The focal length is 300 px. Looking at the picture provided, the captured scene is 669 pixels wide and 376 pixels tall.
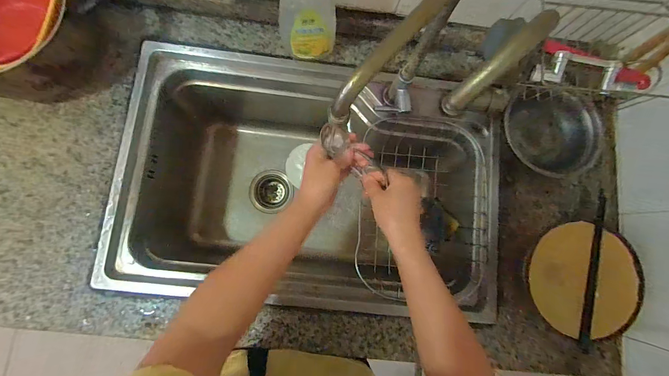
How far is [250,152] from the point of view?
2.507 ft

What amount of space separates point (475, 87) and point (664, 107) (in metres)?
0.458

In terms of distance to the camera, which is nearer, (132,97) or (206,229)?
(132,97)

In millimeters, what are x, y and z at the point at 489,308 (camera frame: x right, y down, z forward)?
(277, 215, 526)

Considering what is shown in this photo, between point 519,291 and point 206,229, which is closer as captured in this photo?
point 519,291

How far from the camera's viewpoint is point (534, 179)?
22.62 inches

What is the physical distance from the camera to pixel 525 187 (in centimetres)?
57.5

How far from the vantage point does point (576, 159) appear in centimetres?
57.3

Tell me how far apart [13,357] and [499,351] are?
183.0 cm

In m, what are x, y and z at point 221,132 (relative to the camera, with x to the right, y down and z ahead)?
(-0.291, -0.143, 0.759)

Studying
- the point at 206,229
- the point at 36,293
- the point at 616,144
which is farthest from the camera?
the point at 206,229

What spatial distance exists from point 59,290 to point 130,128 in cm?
29.5

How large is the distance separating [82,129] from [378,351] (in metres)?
0.653

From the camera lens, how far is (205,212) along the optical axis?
0.746 meters

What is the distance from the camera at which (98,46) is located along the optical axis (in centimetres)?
50.7

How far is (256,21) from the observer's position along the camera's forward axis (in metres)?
0.578

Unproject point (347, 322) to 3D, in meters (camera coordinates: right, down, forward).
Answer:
(0.023, 0.233, 0.510)

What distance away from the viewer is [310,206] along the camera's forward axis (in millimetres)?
385

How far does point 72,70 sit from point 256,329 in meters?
0.537

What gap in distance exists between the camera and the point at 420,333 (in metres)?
0.350

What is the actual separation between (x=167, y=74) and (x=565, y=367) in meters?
0.897

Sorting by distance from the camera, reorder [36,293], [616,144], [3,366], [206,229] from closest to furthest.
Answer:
1. [36,293]
2. [616,144]
3. [206,229]
4. [3,366]

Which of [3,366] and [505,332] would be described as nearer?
[505,332]
